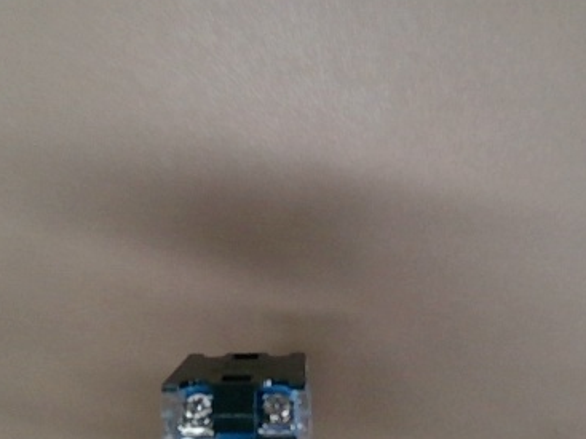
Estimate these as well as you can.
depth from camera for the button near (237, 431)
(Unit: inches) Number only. 4.9
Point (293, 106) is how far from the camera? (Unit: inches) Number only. 9.4
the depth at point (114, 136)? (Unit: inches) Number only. 9.5
